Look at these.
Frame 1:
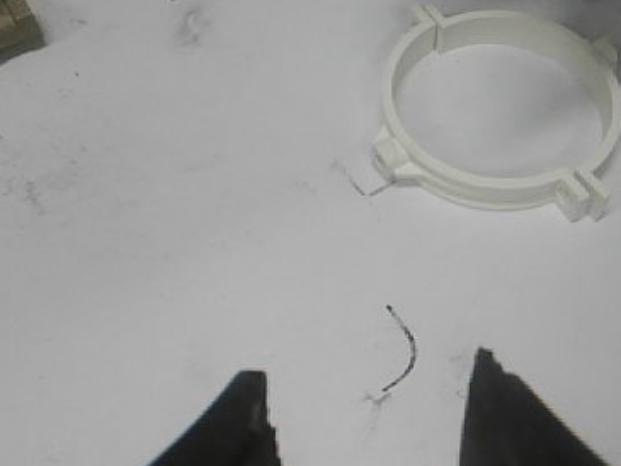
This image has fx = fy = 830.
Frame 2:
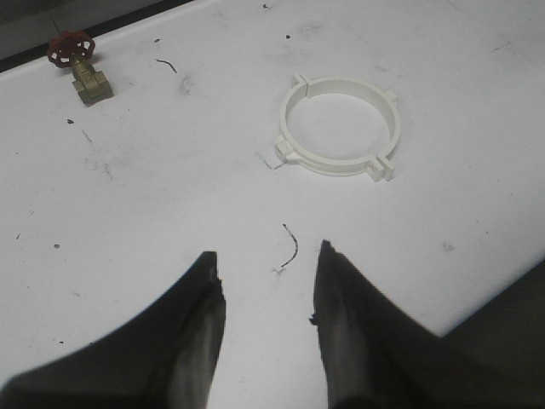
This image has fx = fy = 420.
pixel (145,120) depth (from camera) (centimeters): 45.1
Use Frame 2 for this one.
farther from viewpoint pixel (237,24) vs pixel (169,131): pixel (237,24)
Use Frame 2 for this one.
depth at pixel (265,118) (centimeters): 45.2
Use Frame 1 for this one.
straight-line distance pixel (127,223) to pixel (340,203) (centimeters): 10.5
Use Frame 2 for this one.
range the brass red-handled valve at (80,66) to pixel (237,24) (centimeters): 19.4
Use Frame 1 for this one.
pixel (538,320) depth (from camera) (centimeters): 37.5
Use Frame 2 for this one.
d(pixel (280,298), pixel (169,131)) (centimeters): 21.2
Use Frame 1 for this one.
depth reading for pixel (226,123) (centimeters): 44.4
